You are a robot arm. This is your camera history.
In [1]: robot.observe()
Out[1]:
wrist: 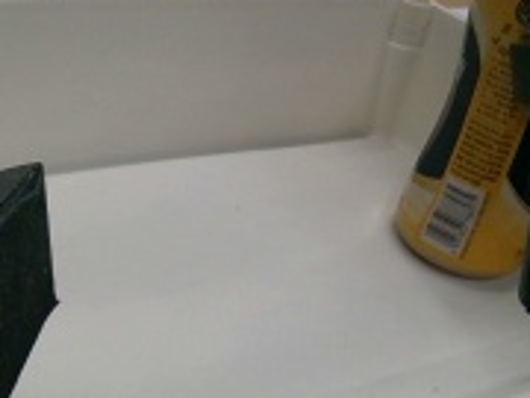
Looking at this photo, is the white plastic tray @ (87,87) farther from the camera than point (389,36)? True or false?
false

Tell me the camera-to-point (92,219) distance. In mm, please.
Somewhere near 282 mm.

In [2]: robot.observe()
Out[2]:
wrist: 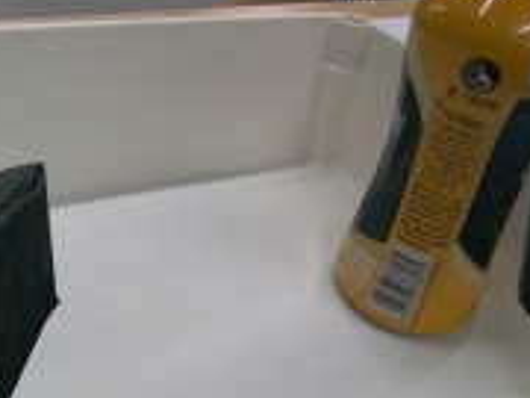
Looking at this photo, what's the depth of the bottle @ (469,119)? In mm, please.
Looks like 207 mm.

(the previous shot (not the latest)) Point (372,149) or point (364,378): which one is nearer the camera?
Looks like point (364,378).

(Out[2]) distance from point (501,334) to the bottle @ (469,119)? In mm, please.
I get 106 mm.

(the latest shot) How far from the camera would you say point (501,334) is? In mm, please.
It's 268 mm away.

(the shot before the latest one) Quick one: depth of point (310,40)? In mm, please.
The camera is 337 mm from point (310,40).

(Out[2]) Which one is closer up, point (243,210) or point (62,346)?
Point (62,346) sits closer.

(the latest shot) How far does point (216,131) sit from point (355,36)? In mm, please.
It comes to 86 mm.

